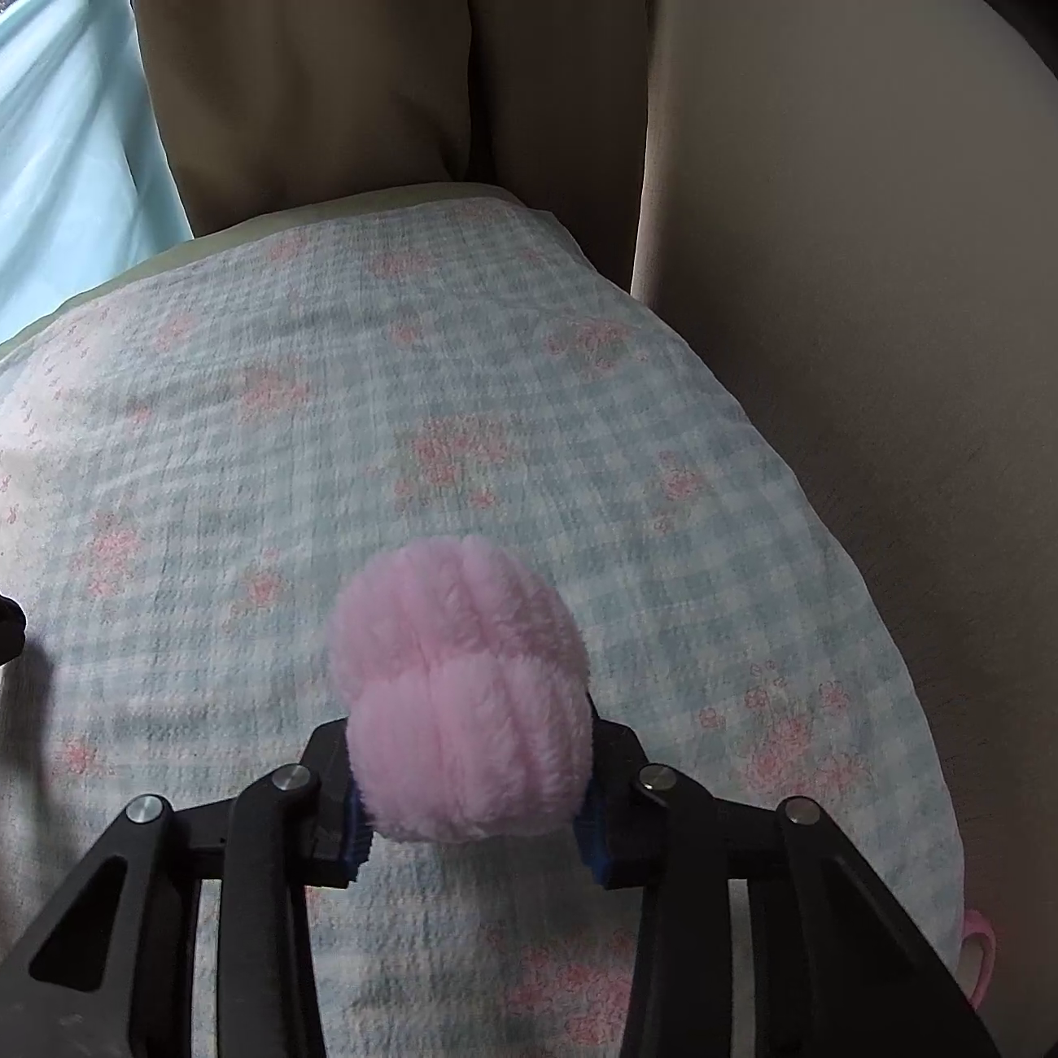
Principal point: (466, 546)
<question>Roughly where is the pink fuzzy scrunchie relative to the camera, in centimetres? Use x right, y down, z forward for the axes and give x, y, z.</question>
<answer>-0.1, 1.8, 8.0</answer>
